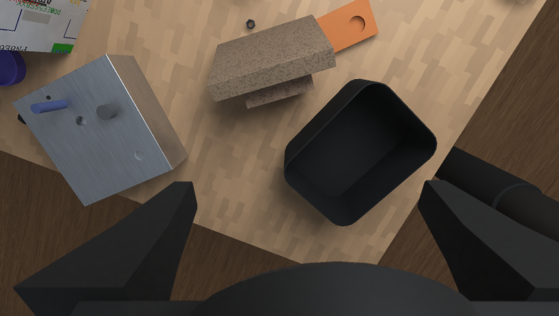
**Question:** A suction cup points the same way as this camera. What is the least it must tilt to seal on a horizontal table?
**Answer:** 18°

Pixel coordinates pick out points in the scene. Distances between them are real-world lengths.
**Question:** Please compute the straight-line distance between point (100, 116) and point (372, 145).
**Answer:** 43.6 cm

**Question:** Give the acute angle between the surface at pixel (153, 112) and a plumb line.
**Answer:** 0°

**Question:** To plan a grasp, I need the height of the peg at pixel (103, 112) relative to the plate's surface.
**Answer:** 1.6 cm

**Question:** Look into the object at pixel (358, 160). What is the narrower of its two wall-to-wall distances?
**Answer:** 13.9 cm

